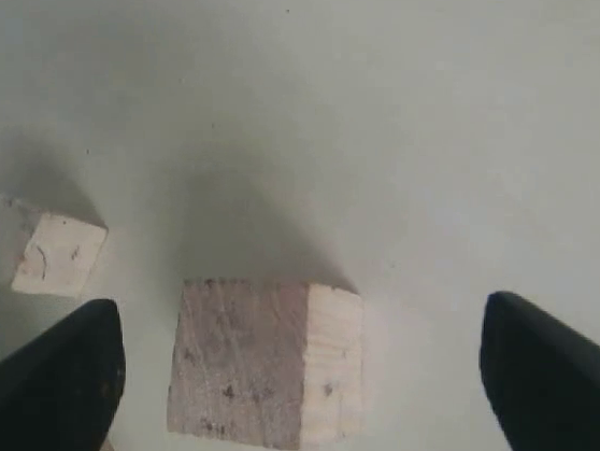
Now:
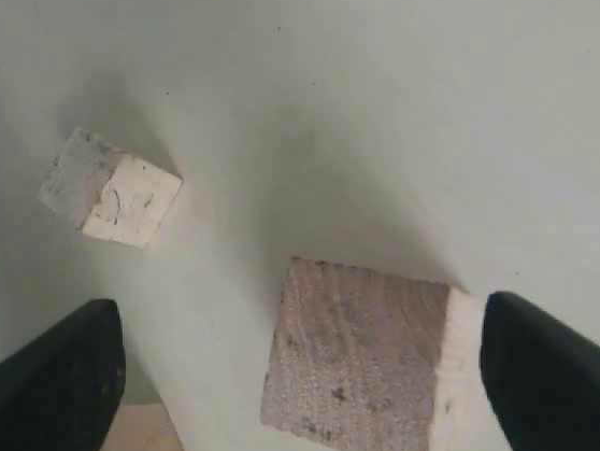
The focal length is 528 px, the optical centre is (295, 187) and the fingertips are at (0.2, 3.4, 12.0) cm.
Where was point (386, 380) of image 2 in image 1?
[265, 373]
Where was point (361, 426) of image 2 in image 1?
[248, 417]
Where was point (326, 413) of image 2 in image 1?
[219, 411]
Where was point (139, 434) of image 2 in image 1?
out of view
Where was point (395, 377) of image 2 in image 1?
[272, 369]
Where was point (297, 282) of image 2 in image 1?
[189, 302]
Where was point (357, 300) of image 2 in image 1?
[238, 309]
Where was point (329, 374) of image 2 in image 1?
[220, 376]
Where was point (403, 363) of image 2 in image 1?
[278, 355]
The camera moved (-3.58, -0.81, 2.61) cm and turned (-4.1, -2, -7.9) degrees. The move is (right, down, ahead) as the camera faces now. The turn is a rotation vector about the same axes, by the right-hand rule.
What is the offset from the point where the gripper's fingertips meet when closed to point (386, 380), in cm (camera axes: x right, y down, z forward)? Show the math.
Same point in image 1: (265, 373)
Lens distortion: small
With the camera's turn undone = (265, 373) rotated by (4.1, 2, 7.9) degrees = (262, 327)
Disparity in x = 262 - 386 = -124 px
Pixels from centre = 262 - 295 = -33 px
Depth = (focal length * move right - pixels from centre * move ahead) / disparity = (528 * (-3.58) - (-33) * 2.61) / (-124) = (-1890.24 - (-86.13)) / (-124) = -1804.11 / (-124) = 14.5 cm
Right of the camera = (x - centre x) * depth / focal length = (386 - 295) * 14.5 / 528 = 2.5 cm
Down from the camera = (y - centre y) * depth / focal length = (380 - 187) * 14.5 / 528 = 5.3 cm
From the fingertips = (right, down, depth) - fingertips = (2.5, 5.3, 14.5) - (0.2, 3.4, 12.0) = (2.3, 1.9, 2.5) cm
Between the fingers? no
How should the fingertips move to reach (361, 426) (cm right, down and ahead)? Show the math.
Same point in image 1: (248, 417)
Lens distortion: small
With the camera's turn undone = (248, 417) rotated by (4.1, 2, 7.9) degrees = (240, 366)
Disparity in x = 240 - 361 = -121 px
Pixels from centre = 240 - 295 = -55 px
Depth = (focal length * move right - pixels from centre * move ahead) / disparity = (528 * (-3.58) - (-55) * 2.61) / (-121) = (-1890.24 - (-143.55)) / (-121) = -1746.69 / (-121) = 14.4 cm
Right of the camera = (x - centre x) * depth / focal length = (361 - 295) * 14.4 / 528 = 1.8 cm
Down from the camera = (y - centre y) * depth / focal length = (426 - 187) * 14.4 / 528 = 6.5 cm
From the fingertips = (right, down, depth) - fingertips = (1.8, 6.5, 14.4) - (0.2, 3.4, 12.0) = (1.6, 3.1, 2.4) cm
Between the fingers? no
